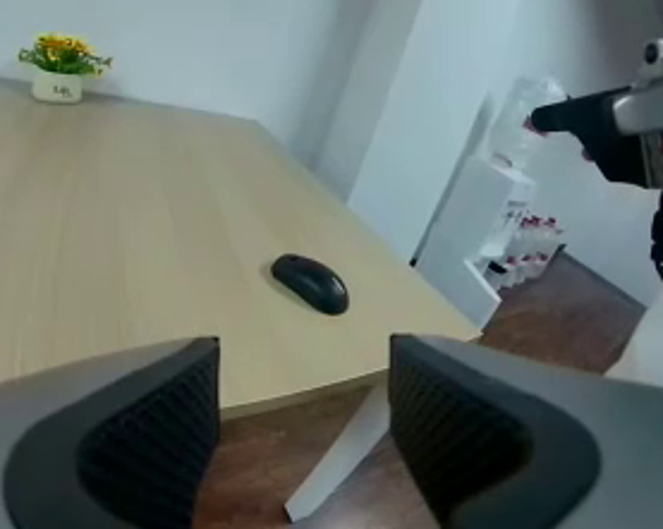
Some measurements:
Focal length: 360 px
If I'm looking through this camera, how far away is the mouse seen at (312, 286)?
approximately 47.2 cm
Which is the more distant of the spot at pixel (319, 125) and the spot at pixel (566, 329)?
the spot at pixel (566, 329)
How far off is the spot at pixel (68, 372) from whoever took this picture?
approximately 6.9 cm
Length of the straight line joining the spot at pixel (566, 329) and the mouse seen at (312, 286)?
approximately 283.8 cm
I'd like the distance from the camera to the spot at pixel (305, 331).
approximately 43.3 cm
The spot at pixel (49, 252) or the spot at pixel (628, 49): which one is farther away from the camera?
the spot at pixel (628, 49)
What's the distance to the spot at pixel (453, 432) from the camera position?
approximately 7.9 cm
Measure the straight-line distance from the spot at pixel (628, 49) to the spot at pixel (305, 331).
approximately 409.4 cm
